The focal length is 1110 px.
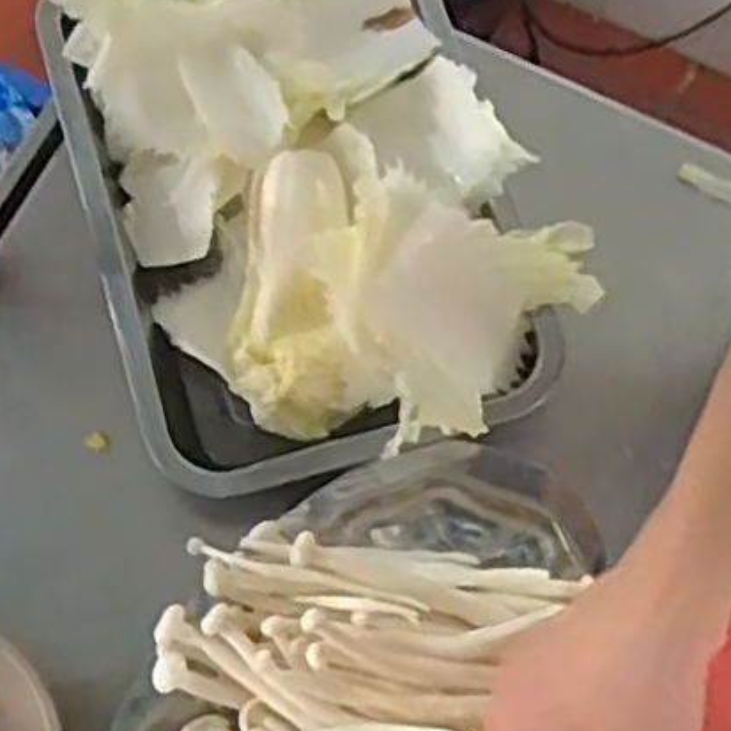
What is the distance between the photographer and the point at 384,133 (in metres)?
0.62

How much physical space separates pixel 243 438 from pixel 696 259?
0.26 m

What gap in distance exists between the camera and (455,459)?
0.55m

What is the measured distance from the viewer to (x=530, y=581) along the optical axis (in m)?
0.51

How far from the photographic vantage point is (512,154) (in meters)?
0.56

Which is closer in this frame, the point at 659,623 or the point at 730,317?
the point at 659,623

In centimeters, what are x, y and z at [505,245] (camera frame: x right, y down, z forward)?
(6.5, -5.5, 54.1)

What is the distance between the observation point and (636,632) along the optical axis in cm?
37.8

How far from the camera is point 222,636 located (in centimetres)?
47.7

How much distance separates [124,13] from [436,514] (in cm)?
29.0

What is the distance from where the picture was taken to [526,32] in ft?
4.77

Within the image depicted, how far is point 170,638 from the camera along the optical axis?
1.572ft

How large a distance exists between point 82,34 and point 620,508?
36.3 centimetres

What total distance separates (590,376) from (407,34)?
0.665ft

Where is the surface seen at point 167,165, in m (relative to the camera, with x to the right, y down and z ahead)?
(-0.105, -0.104, 0.591)

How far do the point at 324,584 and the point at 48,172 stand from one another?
0.950 feet

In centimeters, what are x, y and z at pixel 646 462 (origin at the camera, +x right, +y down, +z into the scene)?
(14.4, 5.1, 58.1)

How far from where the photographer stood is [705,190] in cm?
62.5
